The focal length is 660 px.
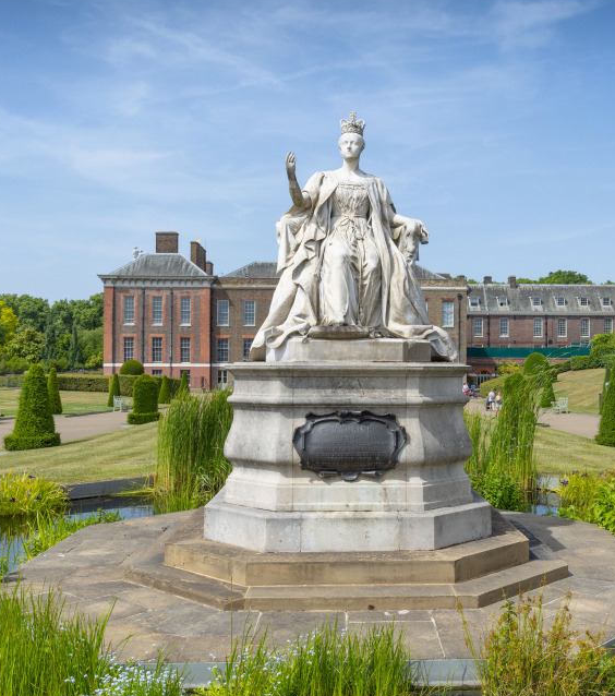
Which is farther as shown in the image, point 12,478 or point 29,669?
point 12,478

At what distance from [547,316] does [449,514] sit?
61.3 meters

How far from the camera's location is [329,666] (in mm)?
3238

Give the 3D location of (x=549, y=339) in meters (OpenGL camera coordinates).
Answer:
(22.90, 0.78, -62.42)

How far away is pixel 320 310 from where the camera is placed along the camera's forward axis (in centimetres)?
583

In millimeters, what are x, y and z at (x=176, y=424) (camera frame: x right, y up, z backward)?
(-1734, -1014, -8814)

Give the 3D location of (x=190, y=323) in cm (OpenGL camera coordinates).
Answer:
(-907, 191, -5160)

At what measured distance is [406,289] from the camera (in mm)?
5943

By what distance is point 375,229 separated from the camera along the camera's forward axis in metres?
6.06

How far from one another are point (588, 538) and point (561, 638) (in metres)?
3.51

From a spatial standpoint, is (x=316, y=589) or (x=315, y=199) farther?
(x=315, y=199)

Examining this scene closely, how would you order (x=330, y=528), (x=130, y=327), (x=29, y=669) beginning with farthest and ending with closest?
1. (x=130, y=327)
2. (x=330, y=528)
3. (x=29, y=669)

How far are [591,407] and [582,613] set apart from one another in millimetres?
34129

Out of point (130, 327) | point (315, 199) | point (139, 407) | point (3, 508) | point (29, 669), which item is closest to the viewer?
point (29, 669)

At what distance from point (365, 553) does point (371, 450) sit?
77 cm

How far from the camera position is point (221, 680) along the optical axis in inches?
128

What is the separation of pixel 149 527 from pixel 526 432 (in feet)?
16.5

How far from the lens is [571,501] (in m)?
8.06

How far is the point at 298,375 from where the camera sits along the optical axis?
5267 mm

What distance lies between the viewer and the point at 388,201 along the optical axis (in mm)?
6294

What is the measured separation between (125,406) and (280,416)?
108 ft

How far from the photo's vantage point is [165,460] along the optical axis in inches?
349

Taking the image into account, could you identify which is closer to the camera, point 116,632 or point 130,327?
point 116,632
